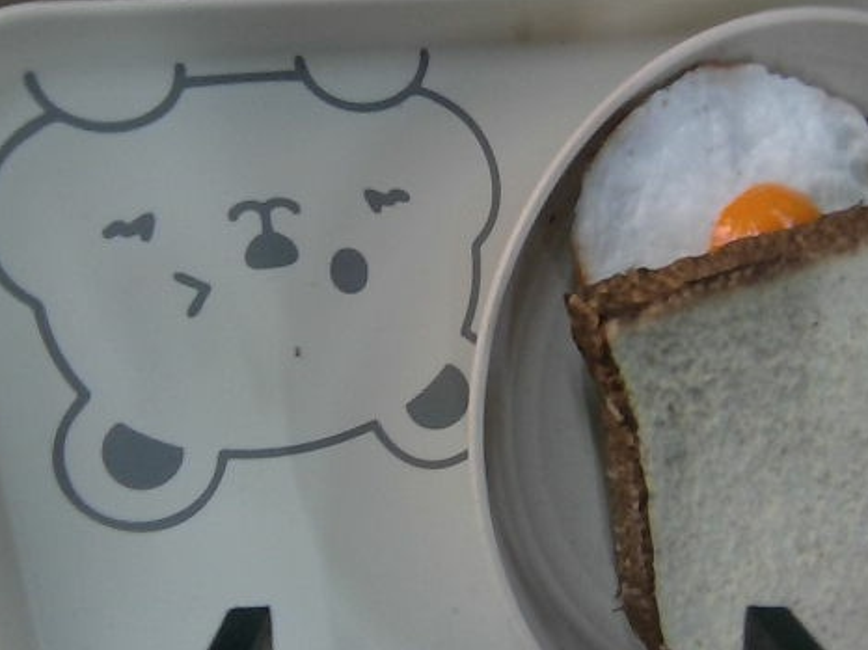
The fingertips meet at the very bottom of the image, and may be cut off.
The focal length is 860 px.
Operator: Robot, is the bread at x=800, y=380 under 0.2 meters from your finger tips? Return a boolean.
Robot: true
